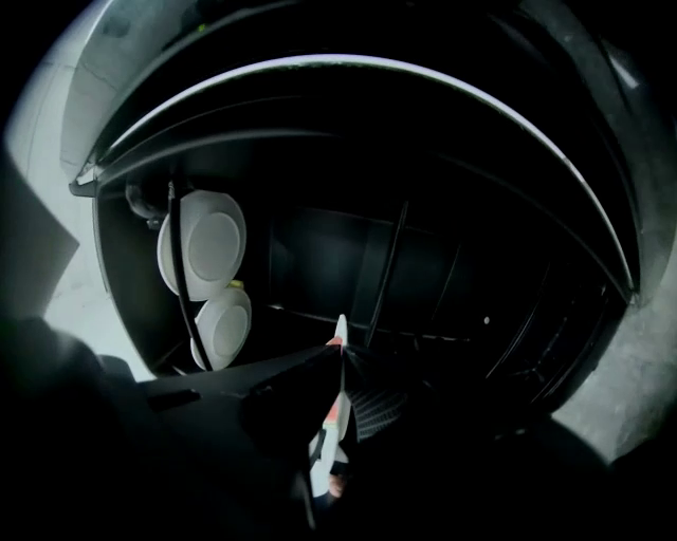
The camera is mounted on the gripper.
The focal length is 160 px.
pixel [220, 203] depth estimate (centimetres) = 16.2
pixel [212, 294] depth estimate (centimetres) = 18.4
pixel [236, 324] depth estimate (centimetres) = 23.8
